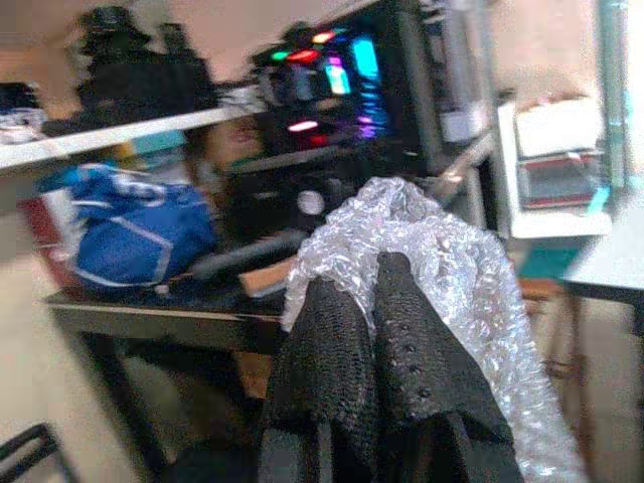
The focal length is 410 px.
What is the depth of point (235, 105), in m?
1.117
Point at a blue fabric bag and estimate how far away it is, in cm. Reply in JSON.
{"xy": [148, 230], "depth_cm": 72.3}
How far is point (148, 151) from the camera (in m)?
0.872
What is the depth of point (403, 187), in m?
0.142
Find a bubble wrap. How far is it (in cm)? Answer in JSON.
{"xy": [461, 269], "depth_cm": 11.5}
